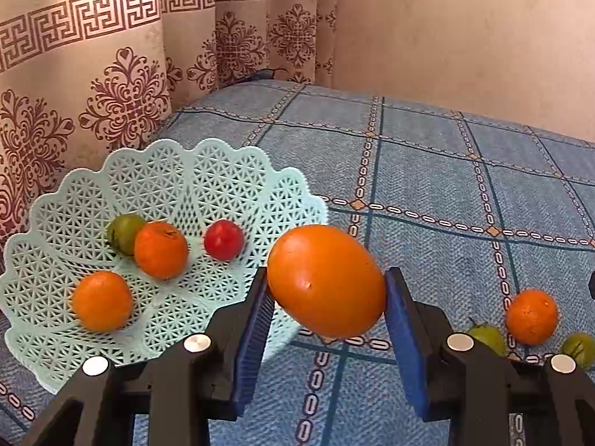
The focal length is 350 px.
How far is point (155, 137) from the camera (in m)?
0.39
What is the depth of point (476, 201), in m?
0.33
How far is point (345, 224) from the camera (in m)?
0.29
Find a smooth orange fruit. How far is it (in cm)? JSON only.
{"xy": [325, 278], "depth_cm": 10.4}
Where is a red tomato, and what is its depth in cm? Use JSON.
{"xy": [223, 239], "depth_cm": 23.3}
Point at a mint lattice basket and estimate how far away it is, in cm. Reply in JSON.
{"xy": [189, 188], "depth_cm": 27.2}
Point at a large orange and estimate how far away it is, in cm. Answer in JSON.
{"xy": [160, 247], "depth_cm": 20.3}
